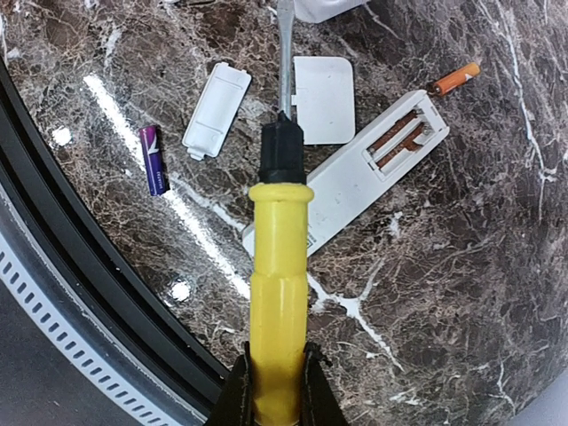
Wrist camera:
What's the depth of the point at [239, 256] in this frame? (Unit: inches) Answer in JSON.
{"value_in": 7.9}
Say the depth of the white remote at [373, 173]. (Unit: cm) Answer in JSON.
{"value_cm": 17.2}
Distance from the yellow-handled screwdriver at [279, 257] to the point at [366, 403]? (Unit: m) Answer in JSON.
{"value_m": 0.257}
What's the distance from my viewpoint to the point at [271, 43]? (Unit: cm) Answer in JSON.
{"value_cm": 16.8}
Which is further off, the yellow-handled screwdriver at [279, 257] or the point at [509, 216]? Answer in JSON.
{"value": "point at [509, 216]"}
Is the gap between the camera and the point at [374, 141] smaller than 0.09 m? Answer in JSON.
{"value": false}
